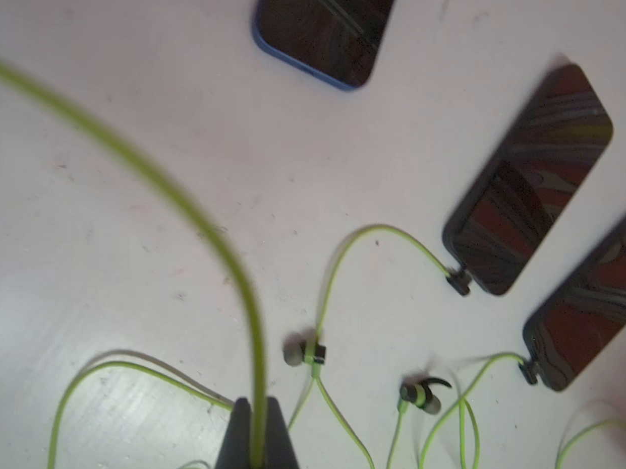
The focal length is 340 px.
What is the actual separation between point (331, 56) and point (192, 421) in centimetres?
20.1

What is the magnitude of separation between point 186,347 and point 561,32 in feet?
1.033

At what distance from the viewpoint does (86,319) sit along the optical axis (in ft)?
0.487

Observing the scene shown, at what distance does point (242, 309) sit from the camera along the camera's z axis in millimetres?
186

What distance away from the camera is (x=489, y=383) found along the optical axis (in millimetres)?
288

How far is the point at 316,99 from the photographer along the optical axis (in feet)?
0.620

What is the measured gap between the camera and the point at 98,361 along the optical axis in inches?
6.06

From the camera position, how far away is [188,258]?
0.168 metres

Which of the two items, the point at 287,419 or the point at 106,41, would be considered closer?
the point at 106,41

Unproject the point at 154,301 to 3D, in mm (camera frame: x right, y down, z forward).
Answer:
(-82, 33, 163)

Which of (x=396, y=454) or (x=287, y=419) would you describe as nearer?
(x=287, y=419)

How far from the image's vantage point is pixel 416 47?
0.214m

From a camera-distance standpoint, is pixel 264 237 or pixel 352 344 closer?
pixel 264 237

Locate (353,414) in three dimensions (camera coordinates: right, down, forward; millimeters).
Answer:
(24, 111, 233)

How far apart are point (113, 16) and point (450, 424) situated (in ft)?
1.059

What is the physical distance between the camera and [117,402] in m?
0.161

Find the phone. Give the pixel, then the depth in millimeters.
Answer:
[330, 4], 177 millimeters

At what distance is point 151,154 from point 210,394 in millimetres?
127

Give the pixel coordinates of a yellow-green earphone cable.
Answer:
(79, 118)
